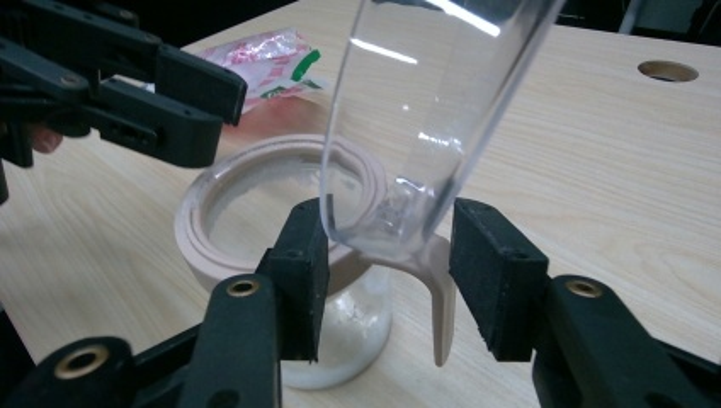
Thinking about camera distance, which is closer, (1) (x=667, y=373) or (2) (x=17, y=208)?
(1) (x=667, y=373)

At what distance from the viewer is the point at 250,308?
0.209 ft

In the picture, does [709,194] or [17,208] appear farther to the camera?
[17,208]

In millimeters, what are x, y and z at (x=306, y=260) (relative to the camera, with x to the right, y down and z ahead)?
(-10, 11, 72)

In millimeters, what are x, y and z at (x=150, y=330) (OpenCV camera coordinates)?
(-118, 71, 206)

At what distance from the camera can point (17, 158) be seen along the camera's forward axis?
142 mm

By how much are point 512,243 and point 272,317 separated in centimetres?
5.0

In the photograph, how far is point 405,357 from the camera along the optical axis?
0.602 feet

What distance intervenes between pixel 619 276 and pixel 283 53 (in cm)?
30.0

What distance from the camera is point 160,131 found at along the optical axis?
131 mm

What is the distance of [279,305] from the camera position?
2.83 inches

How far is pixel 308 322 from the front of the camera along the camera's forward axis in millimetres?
75

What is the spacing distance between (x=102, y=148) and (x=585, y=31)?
1.828ft

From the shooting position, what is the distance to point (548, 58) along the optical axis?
40.6cm

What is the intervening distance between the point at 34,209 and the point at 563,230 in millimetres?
391

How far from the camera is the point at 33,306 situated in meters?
0.224

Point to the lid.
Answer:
(425, 102)

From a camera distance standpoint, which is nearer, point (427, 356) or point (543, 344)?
point (543, 344)
